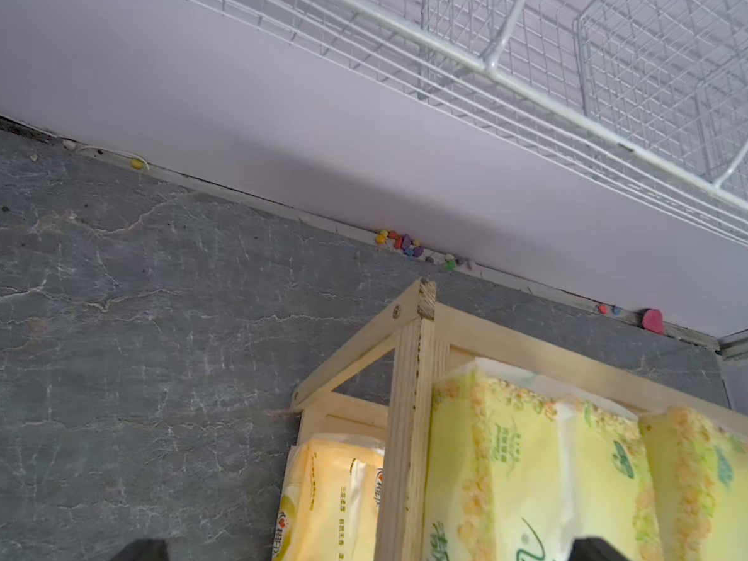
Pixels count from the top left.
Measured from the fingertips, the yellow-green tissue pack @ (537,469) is 9.0 cm away.
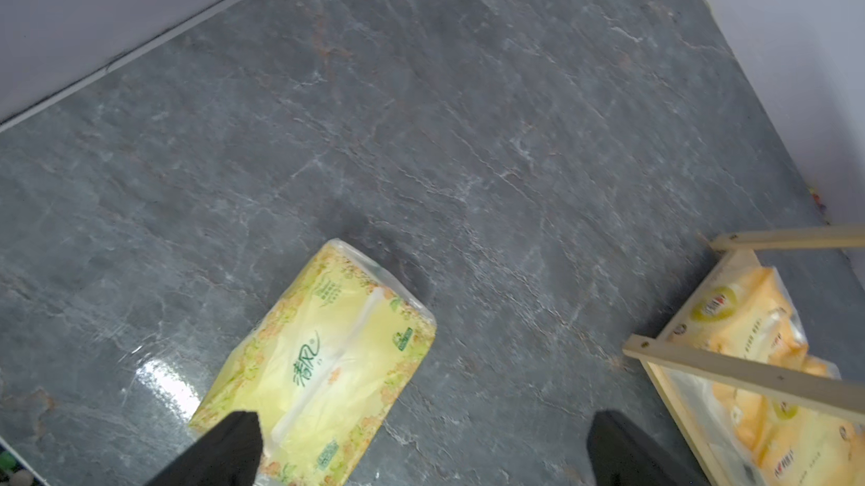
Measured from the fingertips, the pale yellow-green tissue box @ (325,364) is 13.8 cm away.
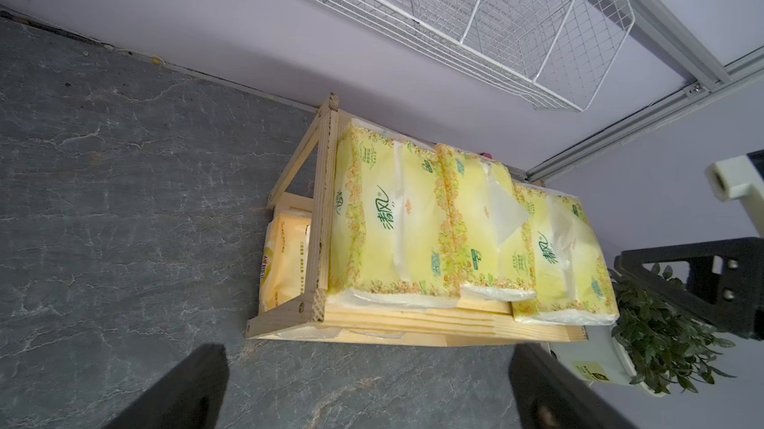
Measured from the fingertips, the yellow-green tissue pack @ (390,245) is 12.5 cm away.
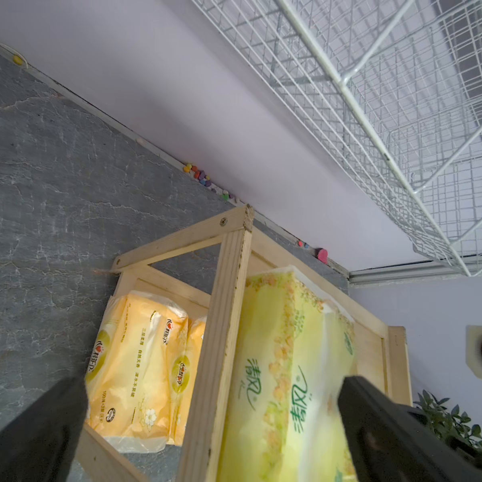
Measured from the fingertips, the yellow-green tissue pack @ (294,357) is 7.6 cm away.
